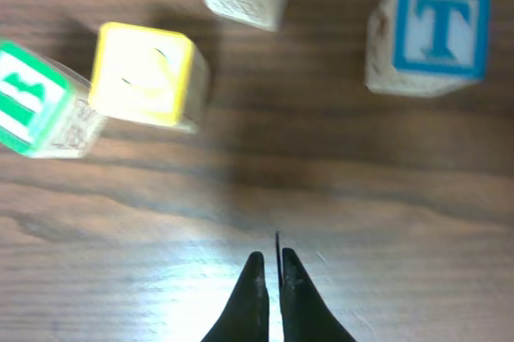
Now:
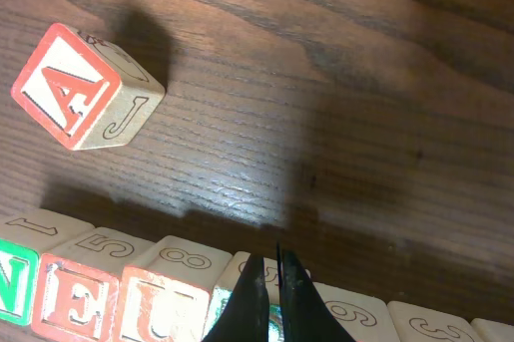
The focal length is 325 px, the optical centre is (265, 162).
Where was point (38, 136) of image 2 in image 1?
out of view
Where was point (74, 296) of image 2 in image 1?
out of view
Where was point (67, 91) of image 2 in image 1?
out of view
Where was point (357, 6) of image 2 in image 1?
[49, 178]
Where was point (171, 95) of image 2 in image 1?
out of view
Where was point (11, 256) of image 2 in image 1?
out of view
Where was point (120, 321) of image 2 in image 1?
out of view
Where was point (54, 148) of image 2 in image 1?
out of view
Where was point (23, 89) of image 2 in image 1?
out of view
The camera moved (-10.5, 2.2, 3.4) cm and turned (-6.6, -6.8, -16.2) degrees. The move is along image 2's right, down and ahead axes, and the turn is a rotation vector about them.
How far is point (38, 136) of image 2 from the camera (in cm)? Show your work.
In image 1: out of view, so can't triangulate
Depth ~ 13.8 cm
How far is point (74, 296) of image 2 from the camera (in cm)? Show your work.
In image 1: out of view, so can't triangulate
Depth ~ 10.8 cm
